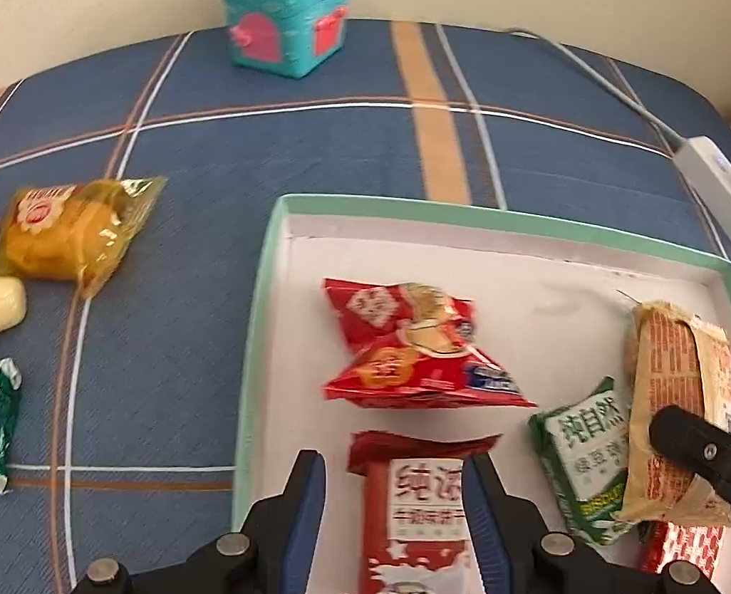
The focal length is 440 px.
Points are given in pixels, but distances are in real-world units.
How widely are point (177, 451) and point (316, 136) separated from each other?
200mm

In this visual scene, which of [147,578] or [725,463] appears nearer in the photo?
[147,578]

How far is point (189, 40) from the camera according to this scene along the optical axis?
1.101 ft

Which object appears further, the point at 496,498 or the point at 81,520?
the point at 81,520

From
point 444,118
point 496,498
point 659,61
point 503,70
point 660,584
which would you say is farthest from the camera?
point 659,61

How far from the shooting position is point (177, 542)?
6.06 inches

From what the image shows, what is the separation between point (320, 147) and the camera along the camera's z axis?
10.30 inches

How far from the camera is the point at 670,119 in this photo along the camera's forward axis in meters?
0.350

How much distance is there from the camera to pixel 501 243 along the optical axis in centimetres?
22.9

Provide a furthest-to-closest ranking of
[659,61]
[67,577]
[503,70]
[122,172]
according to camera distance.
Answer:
1. [659,61]
2. [503,70]
3. [122,172]
4. [67,577]

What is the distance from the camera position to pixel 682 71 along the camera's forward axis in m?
0.395

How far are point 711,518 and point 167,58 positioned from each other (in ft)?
1.582

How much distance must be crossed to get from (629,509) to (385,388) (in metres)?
0.111

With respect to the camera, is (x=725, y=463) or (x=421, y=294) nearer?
(x=725, y=463)

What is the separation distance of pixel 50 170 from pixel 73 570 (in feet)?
0.856

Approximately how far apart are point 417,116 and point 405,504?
243 mm

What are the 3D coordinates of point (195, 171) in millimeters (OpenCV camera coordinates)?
(-104, -79, 247)

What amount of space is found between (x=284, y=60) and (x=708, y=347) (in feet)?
1.048

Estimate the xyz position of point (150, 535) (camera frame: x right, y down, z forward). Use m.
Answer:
(-0.096, 0.101, 0.154)

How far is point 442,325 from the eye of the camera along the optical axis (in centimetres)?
15.0

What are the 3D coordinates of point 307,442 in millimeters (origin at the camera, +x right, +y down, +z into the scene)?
(-25, 62, 179)

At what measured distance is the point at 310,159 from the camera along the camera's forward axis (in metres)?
0.256

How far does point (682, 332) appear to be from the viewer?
0.150 m
